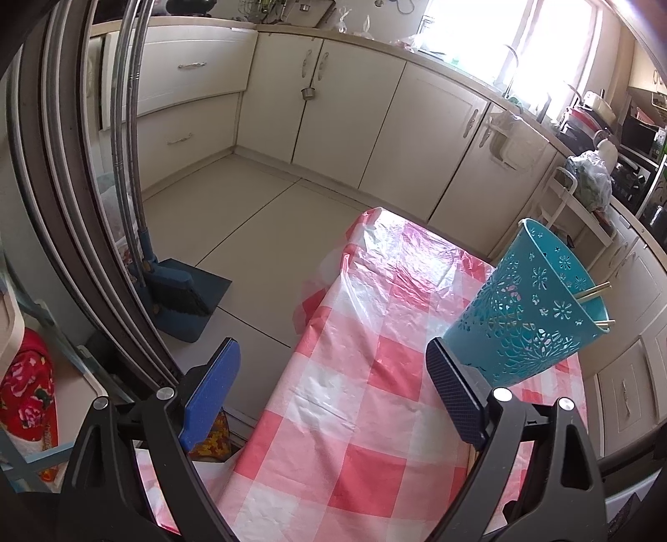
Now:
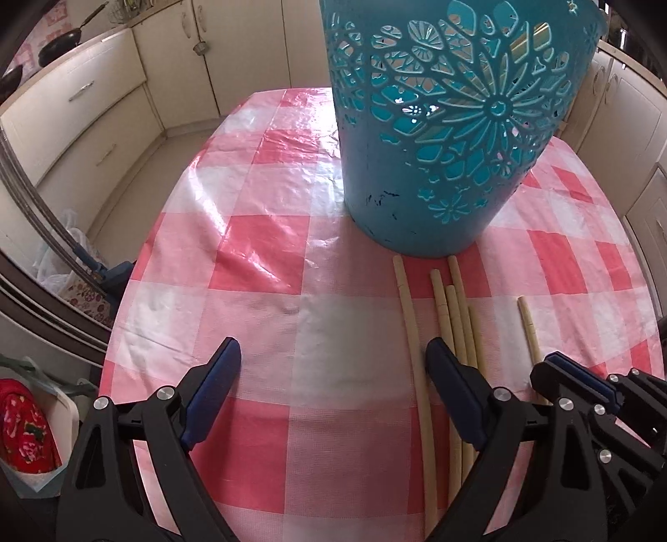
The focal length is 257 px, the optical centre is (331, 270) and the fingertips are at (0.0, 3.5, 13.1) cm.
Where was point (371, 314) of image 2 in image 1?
[447, 420]
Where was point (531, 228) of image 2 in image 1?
[524, 387]
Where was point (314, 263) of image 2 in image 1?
[425, 386]
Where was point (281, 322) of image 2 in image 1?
[407, 415]
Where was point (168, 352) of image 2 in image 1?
[337, 419]
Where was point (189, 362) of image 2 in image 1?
[352, 428]
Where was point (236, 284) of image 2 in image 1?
[384, 386]
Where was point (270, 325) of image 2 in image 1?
[401, 415]
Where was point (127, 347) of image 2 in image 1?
[297, 407]
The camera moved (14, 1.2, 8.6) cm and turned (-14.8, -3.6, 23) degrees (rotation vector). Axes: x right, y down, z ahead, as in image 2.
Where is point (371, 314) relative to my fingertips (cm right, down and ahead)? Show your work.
Same point in image 1: (447, 420)
Lens distortion: too large to triangulate
Depth by eye: about 12.8 cm
Right of the camera = (x - centre x) * depth / focal length = (371 - 331) * 12.8 / 257 = 2.0 cm
Down from the camera = (y - centre y) * depth / focal length = (314 - 270) * 12.8 / 257 = 2.2 cm
Offset = (right, down, depth) - fingertips = (2.0, 2.2, 12.8) - (0.0, 3.5, 13.1) = (2.0, -1.3, -0.3) cm
If I closed now, would that point be between the fingertips? maybe
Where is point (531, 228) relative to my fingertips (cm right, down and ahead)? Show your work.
Same point in image 1: (524, 387)
Lens distortion: too large to triangulate
Depth by eye: about 15.6 cm
Right of the camera: about 15.8 cm
Down from the camera: about -3.4 cm
Offset = (right, down, depth) - fingertips = (15.8, -3.4, 15.6) - (0.0, 3.5, 13.1) = (15.8, -6.9, 2.5) cm
If I closed now, would that point be between the fingertips? no
